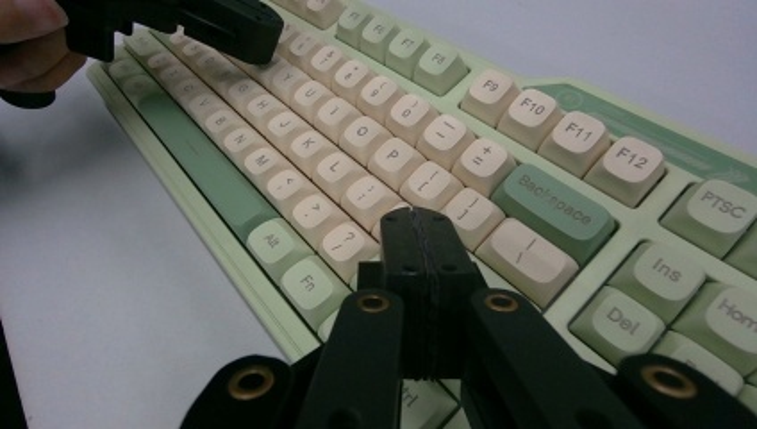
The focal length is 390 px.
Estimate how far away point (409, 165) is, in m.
0.148
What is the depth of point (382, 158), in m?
0.152
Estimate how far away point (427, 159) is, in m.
0.154
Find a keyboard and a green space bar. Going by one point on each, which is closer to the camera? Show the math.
Keyboard: pixel (597, 202), depth: about 12.8 cm
Green space bar: pixel (240, 204), depth: about 15.6 cm
Comparison: 12.8 < 15.6
Answer: keyboard
